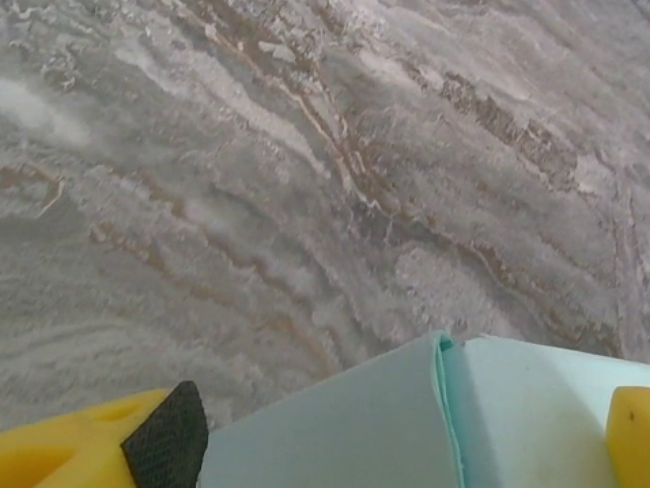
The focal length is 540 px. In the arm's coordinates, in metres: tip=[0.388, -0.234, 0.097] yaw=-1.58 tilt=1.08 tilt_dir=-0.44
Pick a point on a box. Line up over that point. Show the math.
Box: pixel (329, 462)
Where the gripper would land: (384, 421)
Offset right in the picture ≈ 0.001 m
Offset up in the picture ≈ -0.006 m
Picture right, in the arm's axes = (cos(yaw), sin(yaw)) = (cos(-1.58), sin(-1.58)) = (-0.009, -1.000)
Picture up, in the arm's axes = (-sin(yaw), cos(yaw)) = (1.000, -0.009)
Move = offset right × picture right + offset up × picture up = 0.001 × (-0.009, -1.000) + (-0.006) × (1.000, -0.009) = (-0.006, -0.001) m
Goal = tip + move = (0.388, -0.234) + (-0.006, -0.001) = (0.382, -0.235) m
Distance to move = √((-0.006)² + (-0.001)²) = 0.006 m
Lined up before moving (within 0.02 m)? 0.006 < 0.02, so yes
